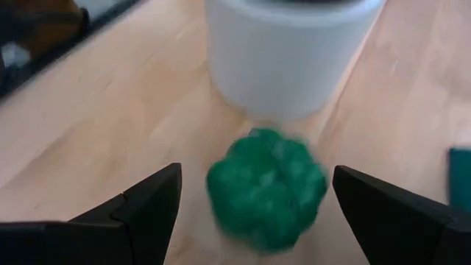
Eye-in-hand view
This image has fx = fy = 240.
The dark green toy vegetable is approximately 42 millimetres in width.
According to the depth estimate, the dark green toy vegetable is 86 millimetres from the camera.
